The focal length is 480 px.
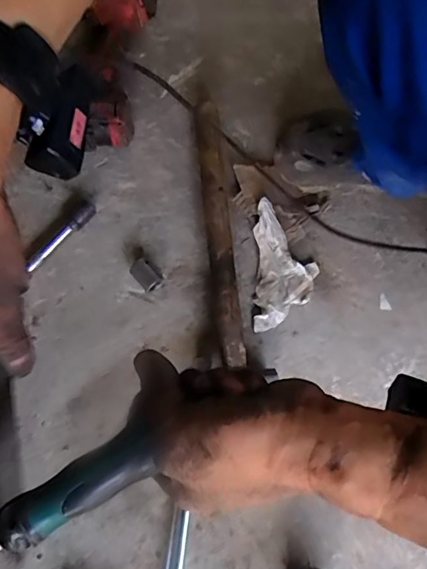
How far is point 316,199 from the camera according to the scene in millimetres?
659

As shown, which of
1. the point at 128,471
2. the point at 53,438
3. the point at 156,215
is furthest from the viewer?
the point at 156,215

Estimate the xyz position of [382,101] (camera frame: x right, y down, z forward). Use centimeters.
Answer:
(11.1, -12.1, 32.0)

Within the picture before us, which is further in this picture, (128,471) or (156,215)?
(156,215)

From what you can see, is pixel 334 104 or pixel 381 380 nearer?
pixel 381 380

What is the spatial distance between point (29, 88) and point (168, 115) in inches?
17.17

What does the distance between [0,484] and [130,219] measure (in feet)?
1.386

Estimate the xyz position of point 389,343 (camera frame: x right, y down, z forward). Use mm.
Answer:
(232, 79, 621)

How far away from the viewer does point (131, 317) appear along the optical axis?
25.06 inches

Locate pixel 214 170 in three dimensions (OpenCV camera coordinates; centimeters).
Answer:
(0.2, -14.7, 62.9)

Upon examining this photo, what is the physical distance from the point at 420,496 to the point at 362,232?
50.1 centimetres

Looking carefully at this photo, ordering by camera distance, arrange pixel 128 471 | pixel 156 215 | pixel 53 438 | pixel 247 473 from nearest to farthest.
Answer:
pixel 247 473 < pixel 128 471 < pixel 53 438 < pixel 156 215

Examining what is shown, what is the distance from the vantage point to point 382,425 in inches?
9.01

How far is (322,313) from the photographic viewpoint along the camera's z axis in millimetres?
625

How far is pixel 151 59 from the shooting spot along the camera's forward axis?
71.8cm

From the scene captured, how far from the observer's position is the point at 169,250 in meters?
0.652

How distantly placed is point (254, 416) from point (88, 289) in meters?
0.466

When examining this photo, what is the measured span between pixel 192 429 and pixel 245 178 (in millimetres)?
487

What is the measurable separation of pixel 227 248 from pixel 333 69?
0.875 ft

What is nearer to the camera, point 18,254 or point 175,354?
point 18,254

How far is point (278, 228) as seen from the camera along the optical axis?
0.633m

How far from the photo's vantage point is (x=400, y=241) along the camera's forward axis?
0.646 meters

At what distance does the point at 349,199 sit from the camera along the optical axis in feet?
2.176
